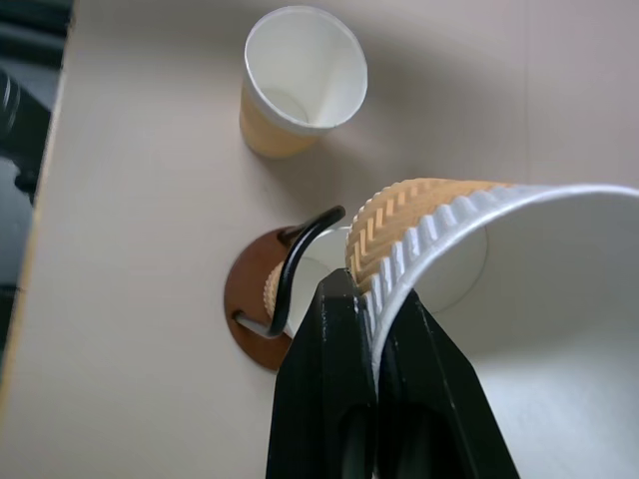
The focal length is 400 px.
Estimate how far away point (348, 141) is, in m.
0.323
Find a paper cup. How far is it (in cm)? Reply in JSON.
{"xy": [305, 62], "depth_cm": 27.8}
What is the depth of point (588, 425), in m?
0.102
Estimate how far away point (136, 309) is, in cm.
25.6
